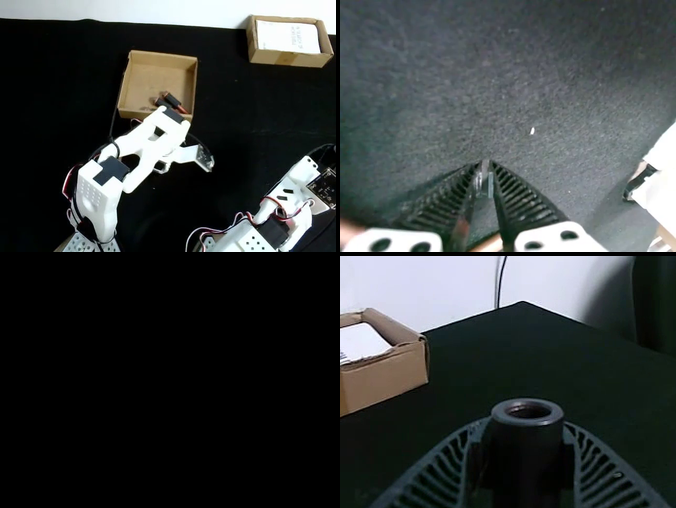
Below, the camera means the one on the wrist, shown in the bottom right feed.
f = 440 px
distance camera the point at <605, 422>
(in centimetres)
~39.3 cm
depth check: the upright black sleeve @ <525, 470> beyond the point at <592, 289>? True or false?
false
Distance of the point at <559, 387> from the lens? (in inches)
~17.7 in
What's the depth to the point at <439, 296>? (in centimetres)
~57.8 cm
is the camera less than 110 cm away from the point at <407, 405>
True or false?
true
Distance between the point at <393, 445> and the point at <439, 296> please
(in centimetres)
~25.8 cm
